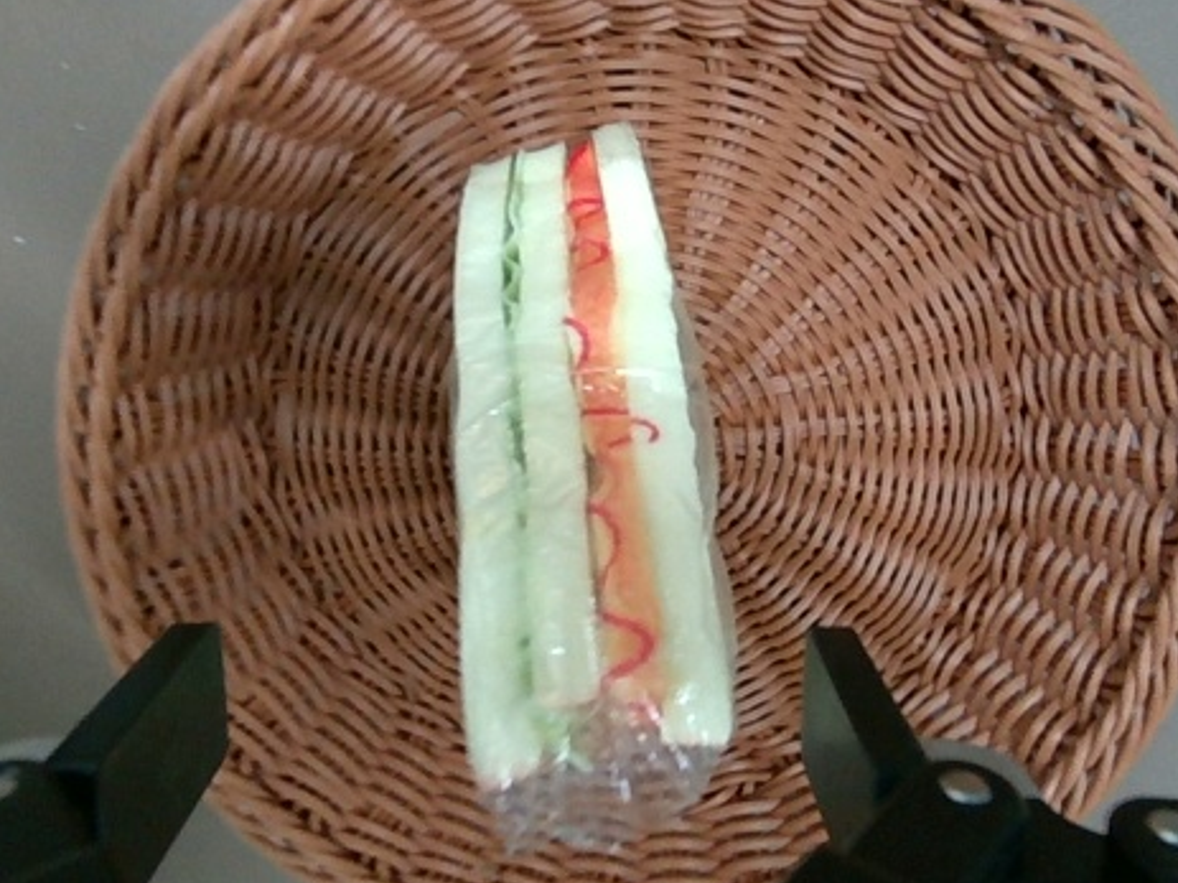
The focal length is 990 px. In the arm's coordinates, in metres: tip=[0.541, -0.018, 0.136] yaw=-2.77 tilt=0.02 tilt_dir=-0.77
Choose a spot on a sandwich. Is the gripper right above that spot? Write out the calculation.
Sandwich: at (581, 489)
Spot straight below the gripper: (528, 598)
Gap right in the image ≈ 0.010 m
Gap up in the image ≈ 0.017 m
Image right, in the arm's axes = (cos(yaw), sin(yaw)) = (cos(-2.77), sin(-2.77)) = (-0.932, -0.363)
Image up, in the arm's axes = (-sin(yaw), cos(yaw)) = (0.363, -0.932)
Move = gap right × image right + gap up × image up = 0.010 × (-0.932, -0.363) + 0.017 × (0.363, -0.932) = (-0.003, -0.019) m
New position = tip + move = (0.541, -0.018) + (-0.003, -0.019) = (0.538, -0.037) m
Distance to move = √((-0.003)² + (-0.019)²) = 0.019 m
Lined up (within 0.02 m)? 0.019 < 0.02, so yes
